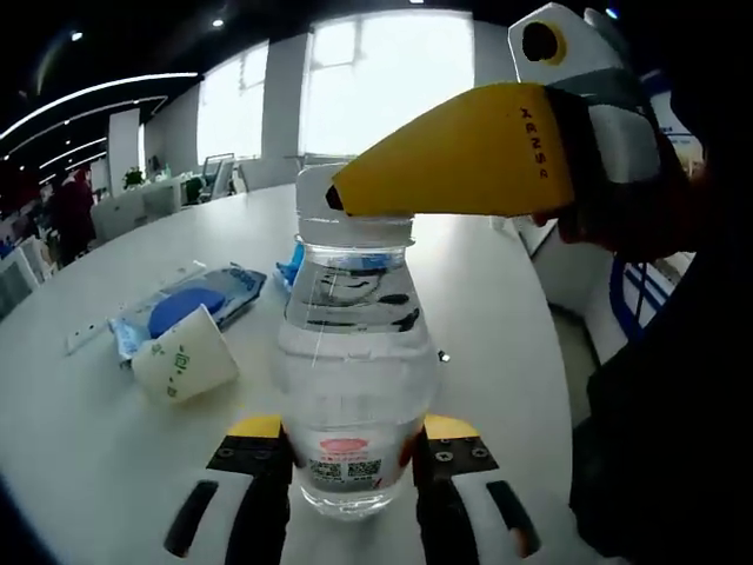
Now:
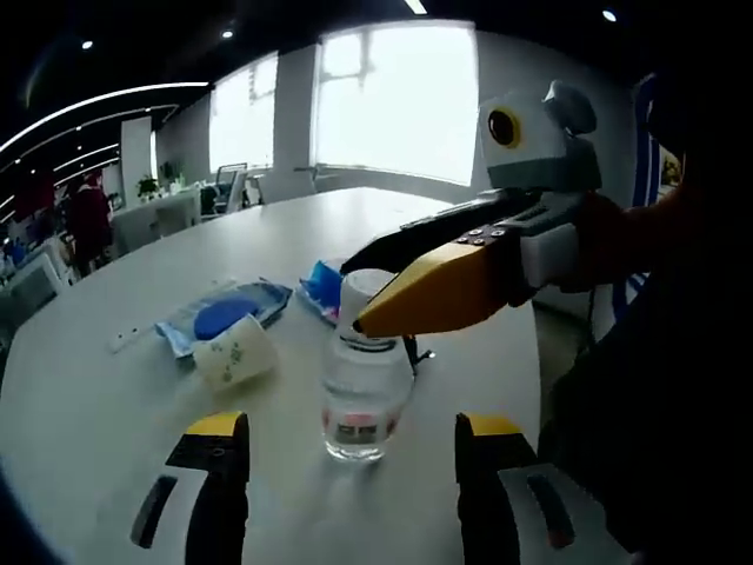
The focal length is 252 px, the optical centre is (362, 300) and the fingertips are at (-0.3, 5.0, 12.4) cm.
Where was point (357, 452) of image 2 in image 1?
[349, 502]
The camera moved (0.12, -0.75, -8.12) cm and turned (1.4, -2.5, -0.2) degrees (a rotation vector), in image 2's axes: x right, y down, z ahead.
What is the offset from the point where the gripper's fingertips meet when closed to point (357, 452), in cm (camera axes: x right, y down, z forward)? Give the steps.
Match in image 1: (349, 502)
Lens distortion: too large to triangulate
Estimated depth ≈ 16.6 cm
Right of the camera ≈ -0.4 cm
Down from the camera ≈ 11.6 cm
Offset = (right, down, depth) − fingertips = (-0.4, 11.6, 16.6) − (-0.3, 5.0, 12.4) = (-0.1, 6.6, 4.2) cm
If I closed now, would that point be between the fingertips? no
